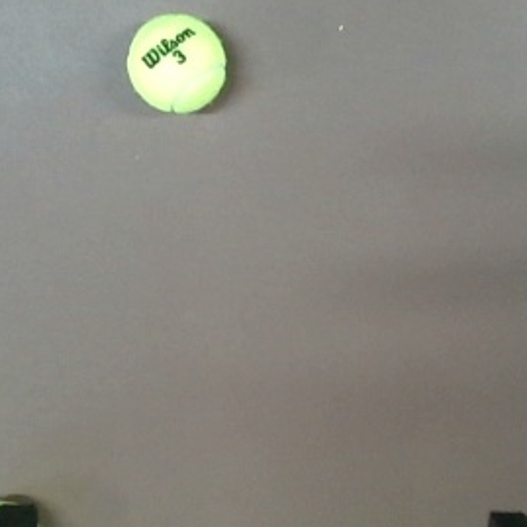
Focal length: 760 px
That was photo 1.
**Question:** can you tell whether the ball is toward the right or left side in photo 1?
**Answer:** left

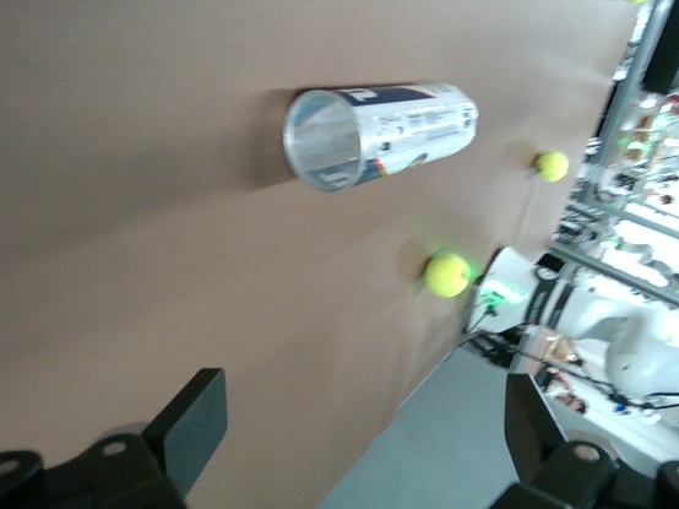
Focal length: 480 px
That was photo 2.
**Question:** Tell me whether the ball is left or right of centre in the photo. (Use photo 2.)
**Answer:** right

